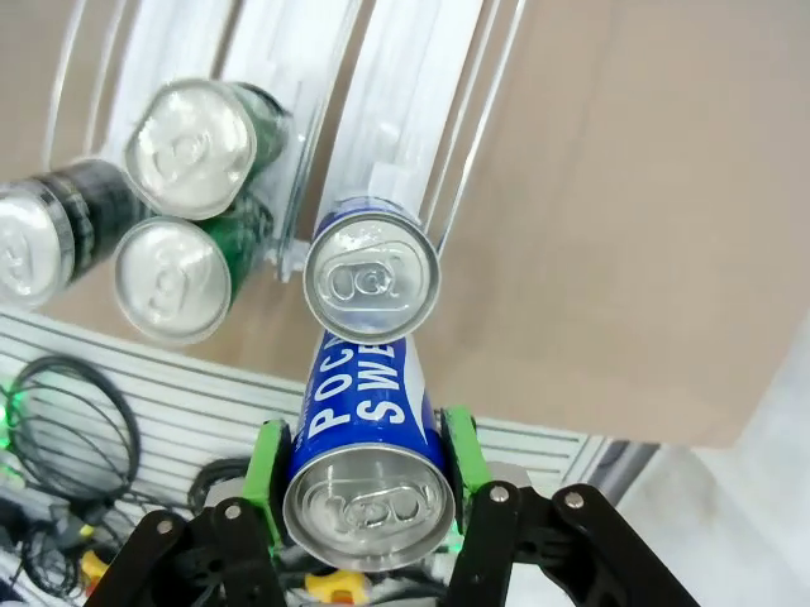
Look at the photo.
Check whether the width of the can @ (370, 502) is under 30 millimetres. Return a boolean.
False
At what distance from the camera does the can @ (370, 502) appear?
About 117 millimetres.
